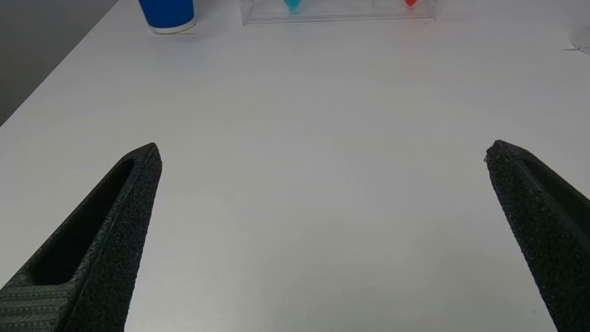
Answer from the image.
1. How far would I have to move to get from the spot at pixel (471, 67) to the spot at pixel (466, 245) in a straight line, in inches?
It comes to 8.8 inches.
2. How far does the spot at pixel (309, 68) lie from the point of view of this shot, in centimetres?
It's about 41.8 centimetres away.
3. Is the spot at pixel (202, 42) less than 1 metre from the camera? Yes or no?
yes
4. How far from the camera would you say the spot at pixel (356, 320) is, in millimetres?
218 millimetres.
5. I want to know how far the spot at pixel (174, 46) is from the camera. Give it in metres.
About 0.473 metres from the camera.
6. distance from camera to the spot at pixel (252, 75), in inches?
Close to 16.3 inches.
